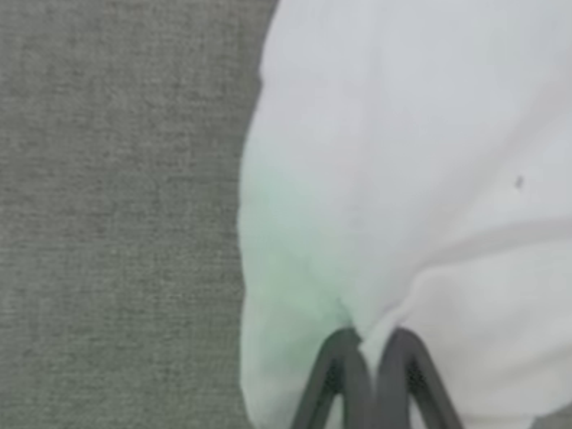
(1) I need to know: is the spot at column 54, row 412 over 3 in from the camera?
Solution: Yes.
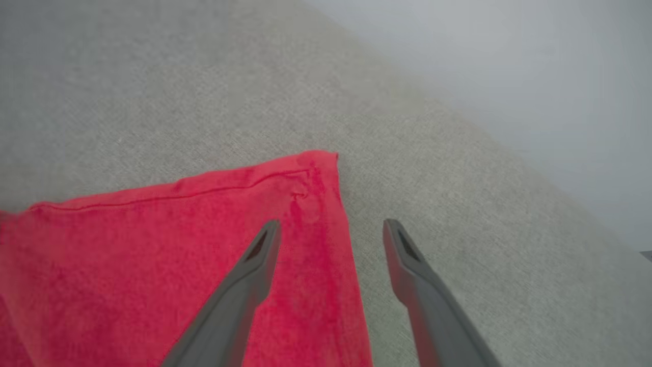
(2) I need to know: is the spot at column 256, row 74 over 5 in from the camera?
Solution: Yes.
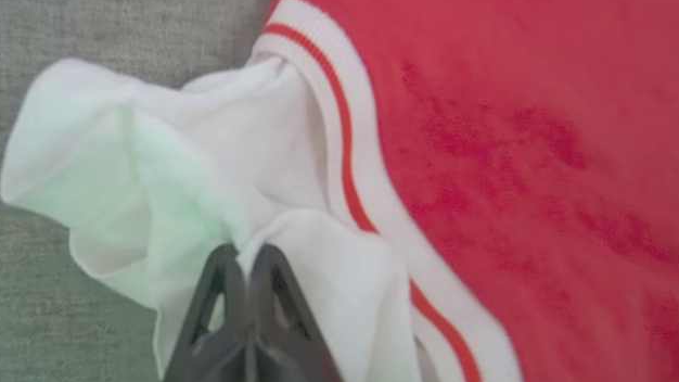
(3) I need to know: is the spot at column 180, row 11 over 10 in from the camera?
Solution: No.
